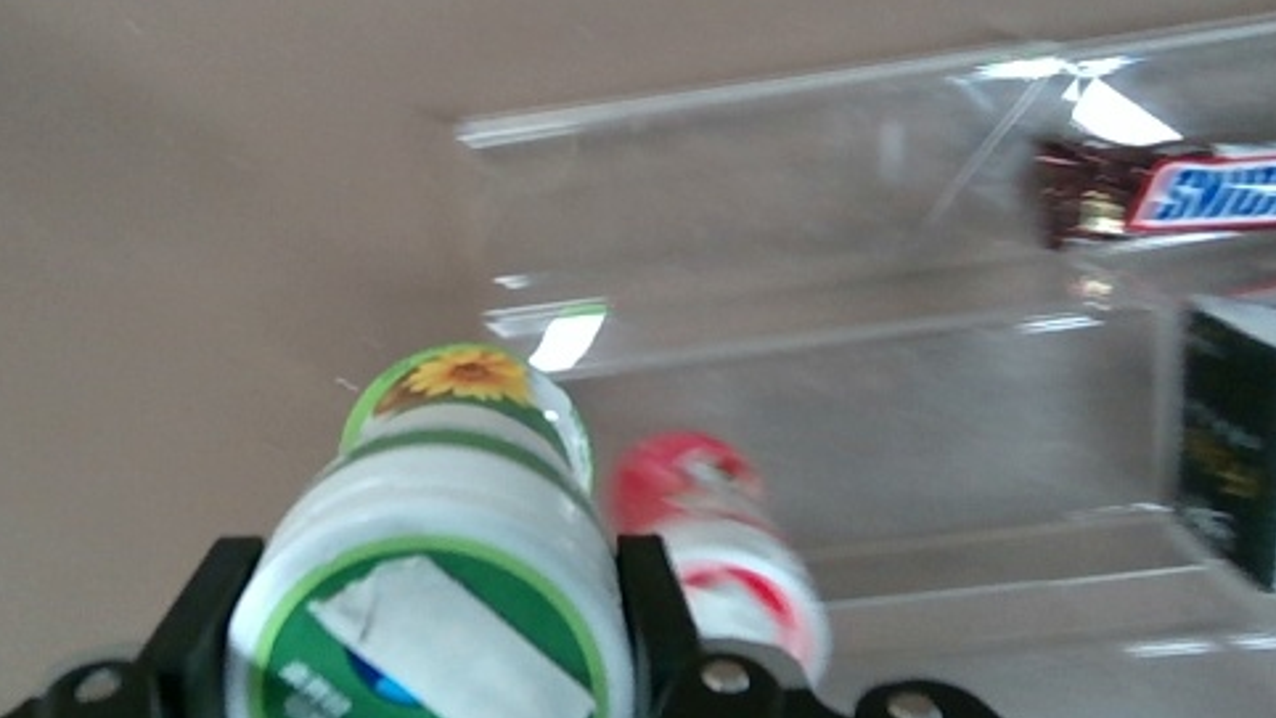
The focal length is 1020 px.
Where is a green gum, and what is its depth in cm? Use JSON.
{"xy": [422, 647], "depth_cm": 12.9}
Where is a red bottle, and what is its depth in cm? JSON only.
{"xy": [721, 552], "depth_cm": 26.8}
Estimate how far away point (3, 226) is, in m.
0.442
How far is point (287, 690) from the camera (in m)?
0.130
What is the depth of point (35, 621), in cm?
47.6
